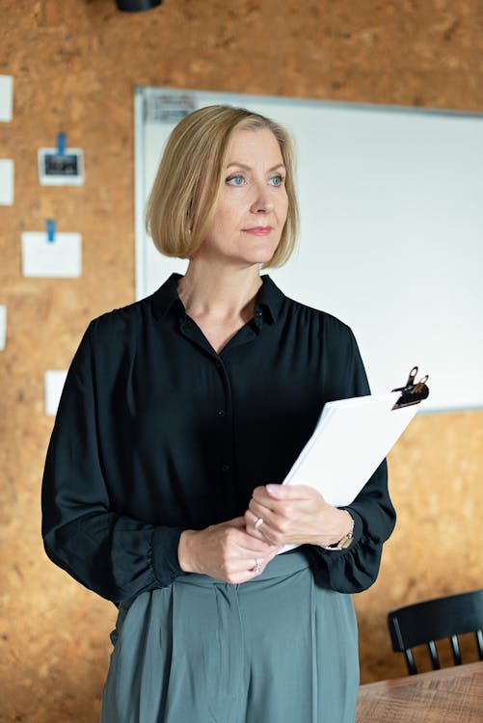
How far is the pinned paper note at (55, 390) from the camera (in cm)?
270.7
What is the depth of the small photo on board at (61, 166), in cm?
266.4
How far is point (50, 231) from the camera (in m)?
2.664
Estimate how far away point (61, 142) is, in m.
2.648
